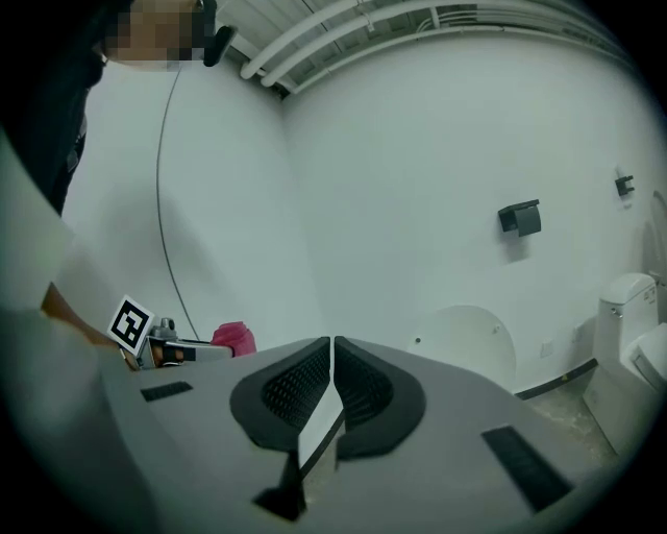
Operator: How far off is the point at (466, 197) from the raised lid near (463, 339)?
1. 0.93 m
2. 0.60 m
Robot: 2.
Operator: Not the pixel distance, the real one: how far is the point at (311, 195) from the point at (343, 323)?
1. 1.62 m
2. 0.82 m
Robot: 2.
Operator: How far off is the raised lid near (463, 339) from whoever took this picture?
1. 0.06 m
2. 0.12 m
3. 0.37 m
4. 0.21 m
Robot: 3.
Operator: Which one is deeper in the image, the point at (369, 335) or the point at (466, 197)?
1. the point at (369, 335)
2. the point at (466, 197)
Robot: 1.
Operator: Depth of the point at (411, 260) from the viewer?
1. 1.34 m
2. 0.70 m
Robot: 2.
Operator: Please tell me the depth of the point at (353, 282) as seen from the camera.
1. 1.59 m
2. 0.86 m
Robot: 2.
Operator: Does the point at (311, 195) sit beyond the 0.73 m mark from the camera?
1. No
2. Yes
Robot: 2.
Operator: Tell me the distance from the camera to the point at (343, 323).
1. 0.90 m
2. 4.31 m
3. 1.97 m
4. 0.41 m
Robot: 1.
